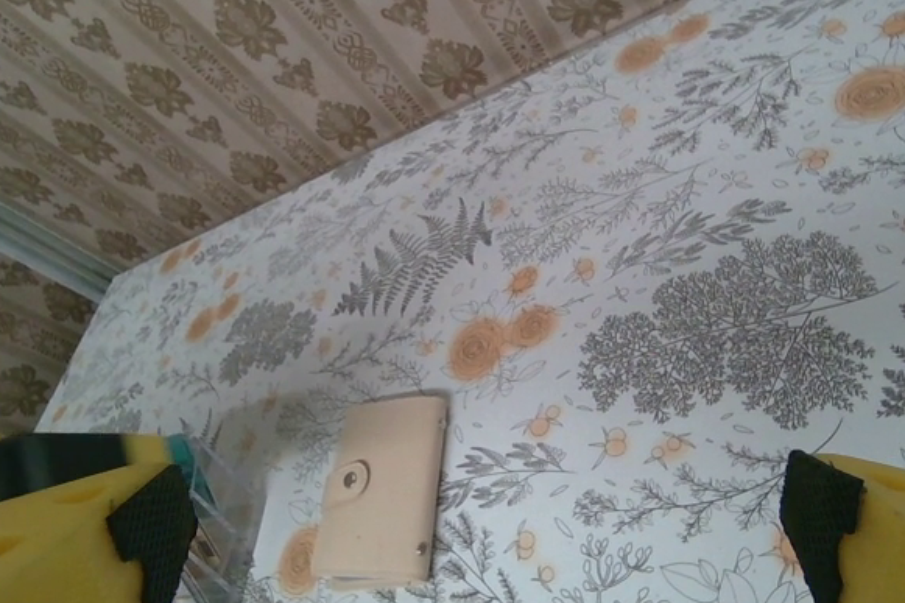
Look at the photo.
Reaching the tan card holder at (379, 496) means the fingers travel 2 inches left, 8 inches down and 8 inches forward.
